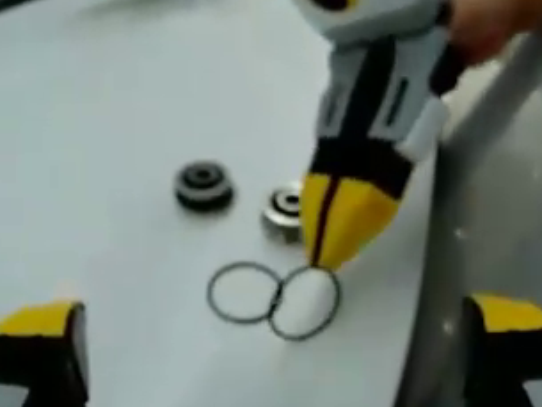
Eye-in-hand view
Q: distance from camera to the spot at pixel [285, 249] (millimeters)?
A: 250
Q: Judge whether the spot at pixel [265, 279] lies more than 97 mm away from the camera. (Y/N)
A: Y.
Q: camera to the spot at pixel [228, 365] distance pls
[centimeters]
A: 18.9
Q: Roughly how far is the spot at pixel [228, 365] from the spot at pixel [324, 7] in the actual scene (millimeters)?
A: 192
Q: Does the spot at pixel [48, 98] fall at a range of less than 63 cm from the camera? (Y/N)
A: Y.
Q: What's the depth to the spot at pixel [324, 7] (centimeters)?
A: 17.1
